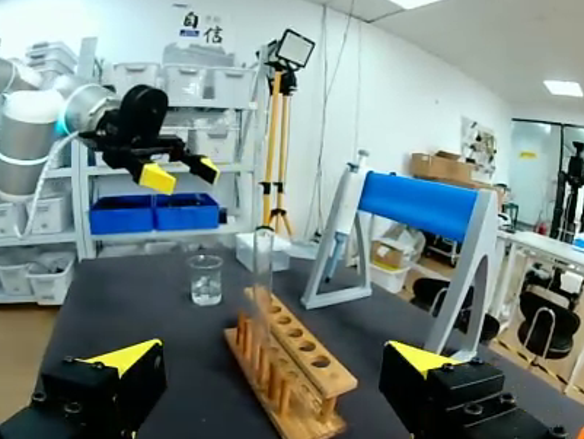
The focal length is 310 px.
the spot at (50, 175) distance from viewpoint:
1.440 metres.
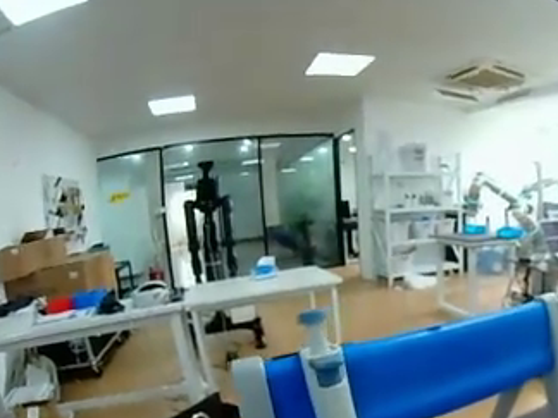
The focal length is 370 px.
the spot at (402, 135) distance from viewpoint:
4.820 metres.
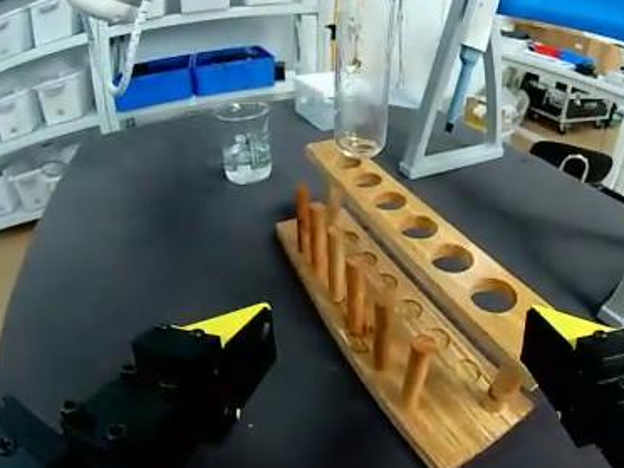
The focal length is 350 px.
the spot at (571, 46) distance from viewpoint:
2.091 metres.
